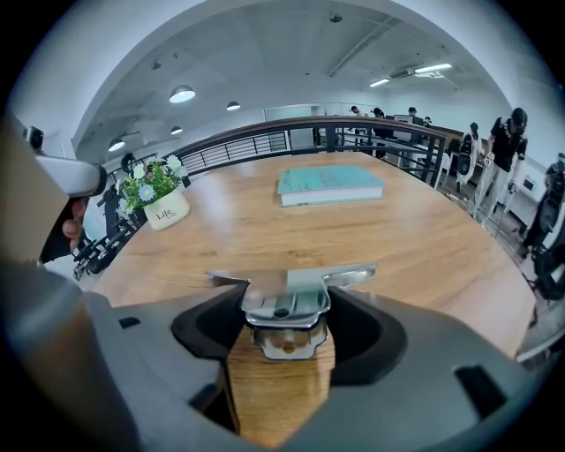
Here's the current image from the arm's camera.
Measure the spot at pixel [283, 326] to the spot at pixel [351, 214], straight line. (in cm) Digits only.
23
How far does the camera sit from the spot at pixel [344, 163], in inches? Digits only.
21
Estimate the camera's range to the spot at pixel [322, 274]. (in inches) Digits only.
4
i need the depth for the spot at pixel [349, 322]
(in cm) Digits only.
6
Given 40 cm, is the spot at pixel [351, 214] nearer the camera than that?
yes
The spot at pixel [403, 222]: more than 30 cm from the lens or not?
no
